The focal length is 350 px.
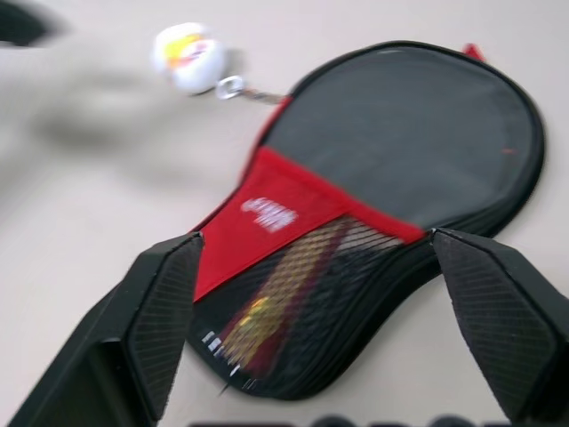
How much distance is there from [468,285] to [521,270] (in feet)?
0.053

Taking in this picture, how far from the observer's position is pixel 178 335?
8.0 cm

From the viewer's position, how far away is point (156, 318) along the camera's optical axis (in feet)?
0.228

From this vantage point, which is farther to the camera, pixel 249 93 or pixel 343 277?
pixel 249 93

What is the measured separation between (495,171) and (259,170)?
0.154 metres

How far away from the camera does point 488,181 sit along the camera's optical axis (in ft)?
0.713

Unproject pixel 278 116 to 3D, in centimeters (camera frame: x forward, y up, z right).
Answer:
(27.4, 7.6, -0.1)

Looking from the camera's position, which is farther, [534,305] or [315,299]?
[315,299]

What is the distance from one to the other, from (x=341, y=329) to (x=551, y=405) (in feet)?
0.411

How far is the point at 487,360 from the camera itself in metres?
0.078

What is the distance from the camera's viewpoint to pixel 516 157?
0.730 feet

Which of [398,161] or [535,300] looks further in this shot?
[398,161]

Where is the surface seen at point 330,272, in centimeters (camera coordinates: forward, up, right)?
(19.7, -3.4, 2.9)

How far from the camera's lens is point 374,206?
0.218 meters

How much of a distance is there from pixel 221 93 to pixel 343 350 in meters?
0.249

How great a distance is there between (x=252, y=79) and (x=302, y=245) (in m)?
0.194

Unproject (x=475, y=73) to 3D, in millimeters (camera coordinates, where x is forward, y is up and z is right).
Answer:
(265, 107, 150)

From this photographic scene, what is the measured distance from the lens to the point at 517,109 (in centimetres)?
24.2

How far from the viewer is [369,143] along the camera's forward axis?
0.249 meters

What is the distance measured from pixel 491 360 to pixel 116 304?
0.262 ft

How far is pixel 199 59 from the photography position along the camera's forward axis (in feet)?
1.031

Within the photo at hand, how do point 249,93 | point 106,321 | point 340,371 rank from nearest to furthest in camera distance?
point 106,321
point 340,371
point 249,93

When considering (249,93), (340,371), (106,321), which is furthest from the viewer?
(249,93)
